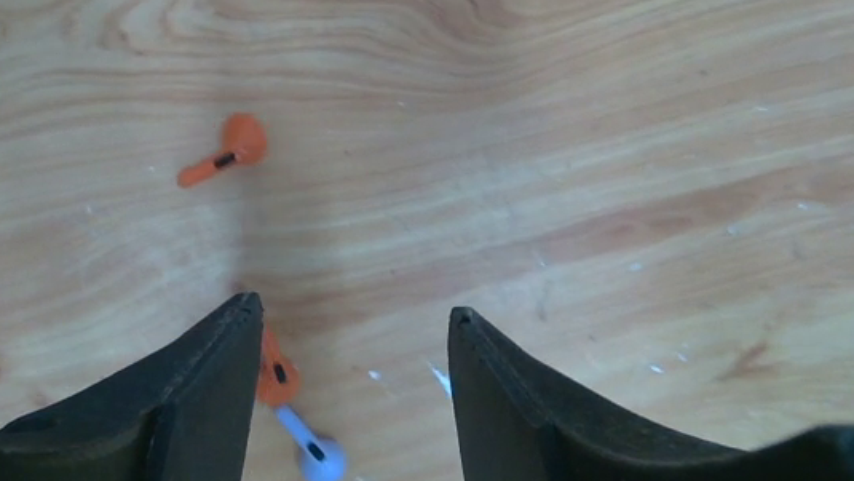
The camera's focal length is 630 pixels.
the orange earbud at x=235, y=152 lateral position vs fingertips (cm; positive means right)	-4.1
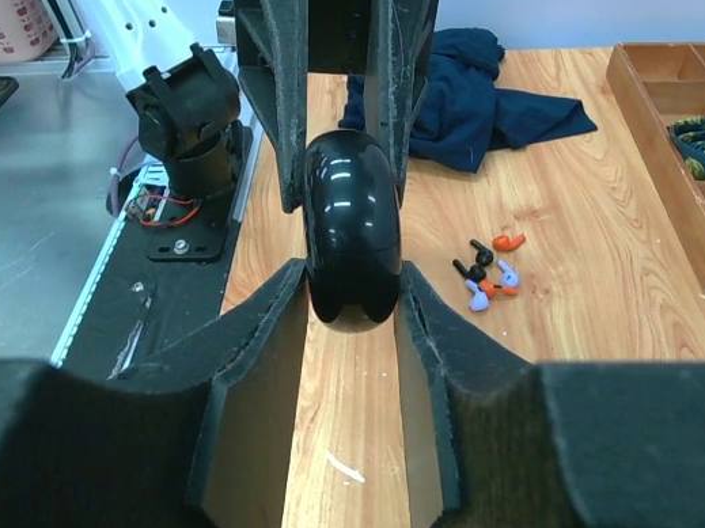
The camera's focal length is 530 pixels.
the earbuds at x=485, y=258 lateral position vs fingertips (cm; positive means right)	+10.6
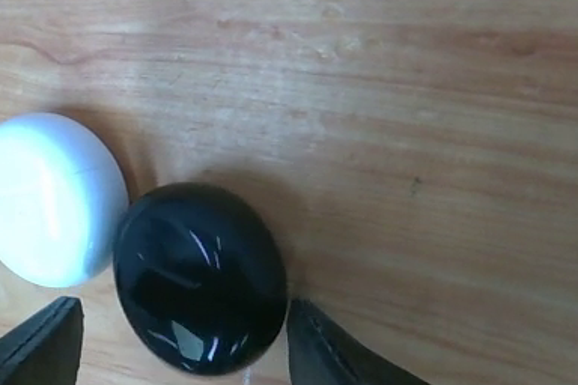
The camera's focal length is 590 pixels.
the shut black round case at x=197, y=277 lateral position vs fingertips (cm; count right as positive)	+0.4
